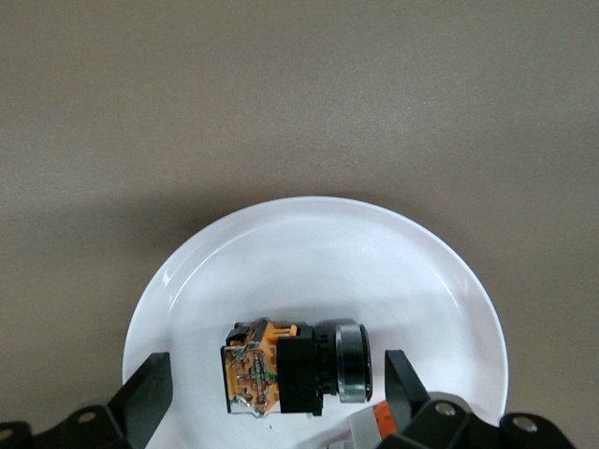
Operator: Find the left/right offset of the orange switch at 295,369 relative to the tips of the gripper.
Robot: 8 mm right
